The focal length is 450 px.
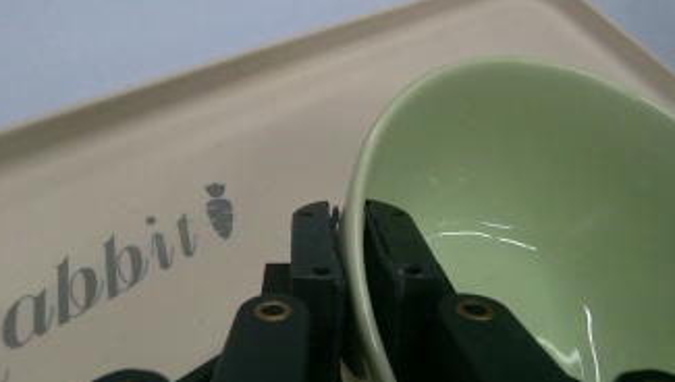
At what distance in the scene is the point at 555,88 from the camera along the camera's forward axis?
110mm

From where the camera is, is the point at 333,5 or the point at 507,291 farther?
the point at 333,5

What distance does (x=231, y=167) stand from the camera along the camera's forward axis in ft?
0.500

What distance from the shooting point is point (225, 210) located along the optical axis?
14.3 centimetres

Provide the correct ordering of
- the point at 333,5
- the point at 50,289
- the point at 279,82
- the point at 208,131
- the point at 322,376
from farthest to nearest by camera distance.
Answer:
the point at 333,5 > the point at 279,82 > the point at 208,131 > the point at 50,289 > the point at 322,376

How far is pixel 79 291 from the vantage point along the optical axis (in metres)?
0.115

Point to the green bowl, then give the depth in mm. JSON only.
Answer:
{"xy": [547, 235], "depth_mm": 144}

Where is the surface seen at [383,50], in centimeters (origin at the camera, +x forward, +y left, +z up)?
(21.3, -2.0, 6.4)

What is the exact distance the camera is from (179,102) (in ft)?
0.512

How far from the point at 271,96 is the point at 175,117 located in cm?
3.8

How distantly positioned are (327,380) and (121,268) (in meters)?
0.079

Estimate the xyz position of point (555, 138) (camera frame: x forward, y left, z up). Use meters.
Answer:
(0.124, -0.057, 0.014)

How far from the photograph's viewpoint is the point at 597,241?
13.4cm

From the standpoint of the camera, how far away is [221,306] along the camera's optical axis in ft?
0.412

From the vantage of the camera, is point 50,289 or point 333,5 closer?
point 50,289

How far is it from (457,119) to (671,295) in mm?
69

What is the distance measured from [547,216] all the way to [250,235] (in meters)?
0.091

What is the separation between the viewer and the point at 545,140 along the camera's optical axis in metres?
0.125
